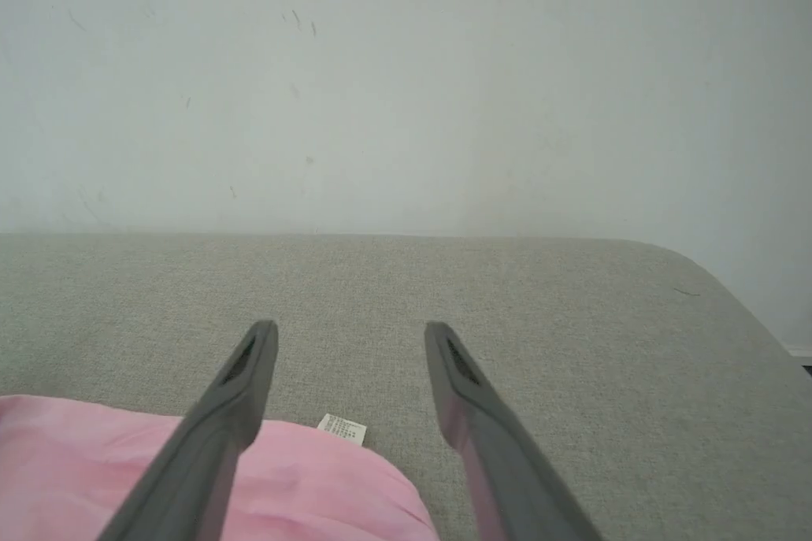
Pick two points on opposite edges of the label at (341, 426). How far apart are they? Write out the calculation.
True span ≈ 2.8 cm
Edges: (322, 419), (365, 436)
Span in pixels = √((365 − 322)² + (436 − 419)²) = 46 px
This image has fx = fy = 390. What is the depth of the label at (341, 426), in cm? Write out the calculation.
Distance = focal length × true span ÷ span in pixels = 390 × 2.8 ÷ 46 = 23.7 cm
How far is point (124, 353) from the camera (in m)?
0.291
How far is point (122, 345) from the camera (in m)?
0.300
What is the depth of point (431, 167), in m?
0.519
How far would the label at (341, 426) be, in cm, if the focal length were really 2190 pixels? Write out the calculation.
Distance = focal length × true span ÷ span in pixels = 2190 × 2.8 ÷ 46 = 133.3 cm
